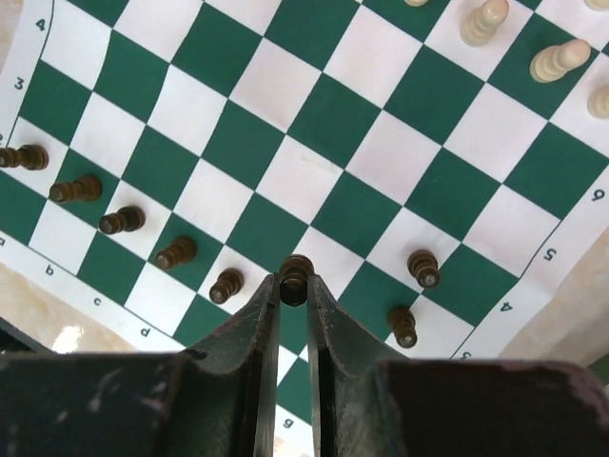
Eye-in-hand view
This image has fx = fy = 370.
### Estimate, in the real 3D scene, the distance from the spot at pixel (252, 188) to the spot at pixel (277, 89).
5.6 centimeters

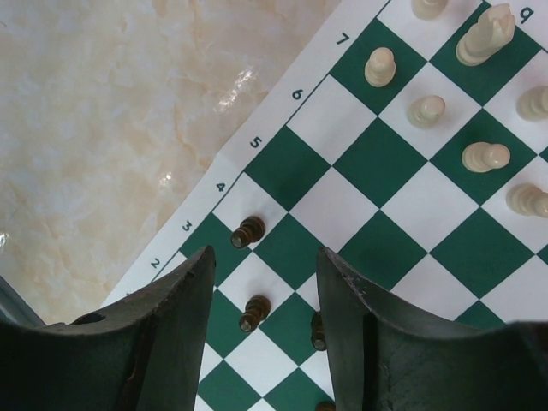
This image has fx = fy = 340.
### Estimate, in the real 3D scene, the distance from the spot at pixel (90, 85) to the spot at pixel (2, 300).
19.4 centimeters

